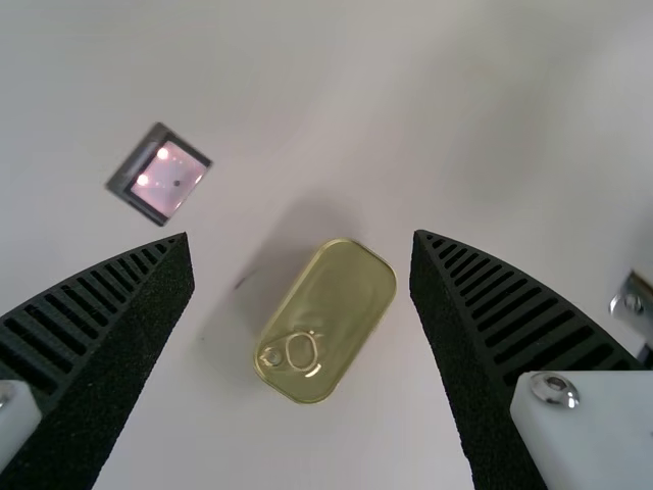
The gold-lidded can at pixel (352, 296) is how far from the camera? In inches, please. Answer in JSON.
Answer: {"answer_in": 10.2}
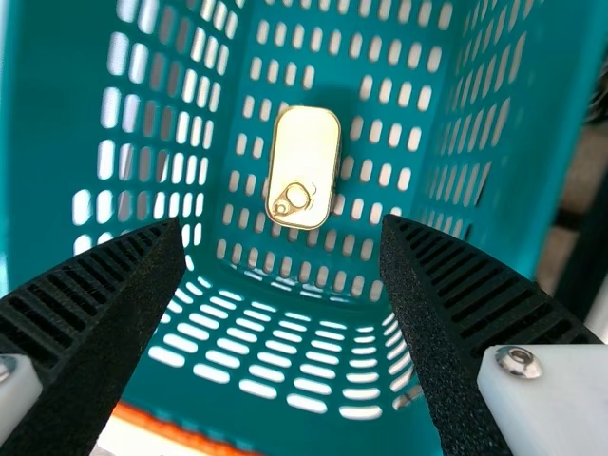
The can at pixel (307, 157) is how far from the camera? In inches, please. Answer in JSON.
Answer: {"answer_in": 12.4}
